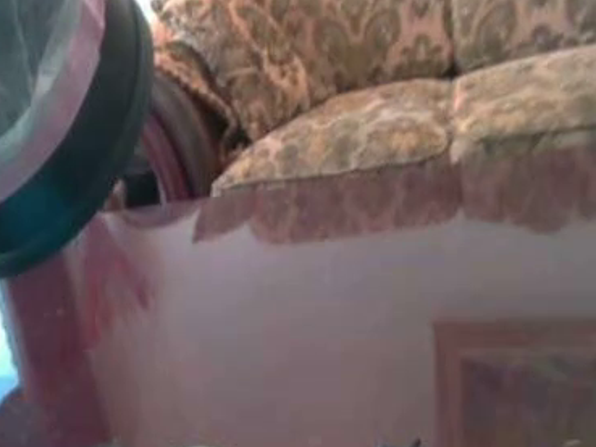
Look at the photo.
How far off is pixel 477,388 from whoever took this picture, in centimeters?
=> 36
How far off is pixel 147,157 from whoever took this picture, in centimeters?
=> 131
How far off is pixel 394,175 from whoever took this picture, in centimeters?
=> 76
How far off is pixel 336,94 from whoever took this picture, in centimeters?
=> 167
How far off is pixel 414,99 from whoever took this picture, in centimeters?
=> 139
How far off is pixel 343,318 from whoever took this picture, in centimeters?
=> 46
